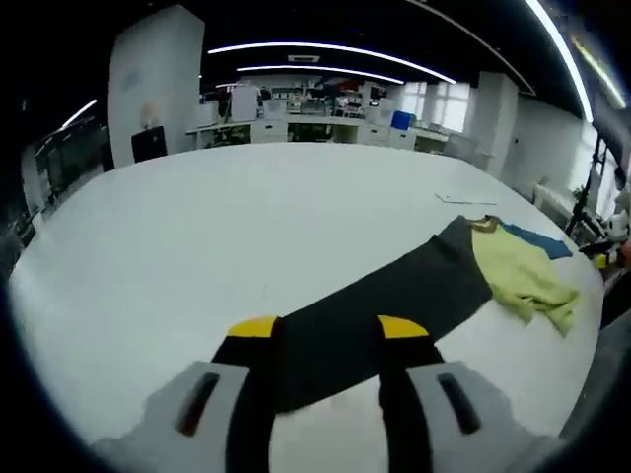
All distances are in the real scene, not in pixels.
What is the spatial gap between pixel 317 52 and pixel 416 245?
6227mm

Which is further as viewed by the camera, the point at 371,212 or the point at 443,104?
the point at 443,104

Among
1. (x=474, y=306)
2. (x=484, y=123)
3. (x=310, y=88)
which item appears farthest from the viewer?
(x=310, y=88)

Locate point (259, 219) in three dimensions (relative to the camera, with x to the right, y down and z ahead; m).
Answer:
(-0.112, -0.022, 0.345)

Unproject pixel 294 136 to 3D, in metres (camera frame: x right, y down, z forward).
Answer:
(-0.482, -1.497, 3.005)

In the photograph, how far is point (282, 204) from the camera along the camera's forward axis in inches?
15.50

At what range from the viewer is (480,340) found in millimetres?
168

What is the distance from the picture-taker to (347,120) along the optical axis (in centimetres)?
234.3

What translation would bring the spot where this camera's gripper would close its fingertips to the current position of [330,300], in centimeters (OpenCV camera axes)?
(0.9, 2.3, 9.4)

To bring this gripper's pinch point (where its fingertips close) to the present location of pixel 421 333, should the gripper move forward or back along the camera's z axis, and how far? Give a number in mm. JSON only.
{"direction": "back", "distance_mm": 37}

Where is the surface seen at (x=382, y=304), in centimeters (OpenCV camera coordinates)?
(6.3, 8.0, 21.6)

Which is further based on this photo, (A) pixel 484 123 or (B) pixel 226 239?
(A) pixel 484 123

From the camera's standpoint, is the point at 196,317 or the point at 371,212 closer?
the point at 196,317

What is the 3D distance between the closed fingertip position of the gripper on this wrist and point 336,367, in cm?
7.5

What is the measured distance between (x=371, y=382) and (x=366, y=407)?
0.081 feet

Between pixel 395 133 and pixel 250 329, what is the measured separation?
2.610 meters

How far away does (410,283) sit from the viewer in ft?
0.799

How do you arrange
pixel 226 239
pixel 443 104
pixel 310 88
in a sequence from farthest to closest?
1. pixel 310 88
2. pixel 443 104
3. pixel 226 239

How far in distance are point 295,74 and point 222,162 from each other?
640.3cm

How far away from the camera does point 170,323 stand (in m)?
0.164

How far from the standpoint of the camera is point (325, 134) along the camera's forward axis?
310.0 cm

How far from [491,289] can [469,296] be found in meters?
0.046

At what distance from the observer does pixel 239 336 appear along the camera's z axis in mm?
85

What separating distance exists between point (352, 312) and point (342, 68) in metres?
6.934

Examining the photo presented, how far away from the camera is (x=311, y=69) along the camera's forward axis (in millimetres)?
4992

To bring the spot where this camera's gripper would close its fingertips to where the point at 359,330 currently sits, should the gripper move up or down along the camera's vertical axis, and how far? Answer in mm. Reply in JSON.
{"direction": "down", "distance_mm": 47}

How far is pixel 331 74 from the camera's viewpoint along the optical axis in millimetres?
5172
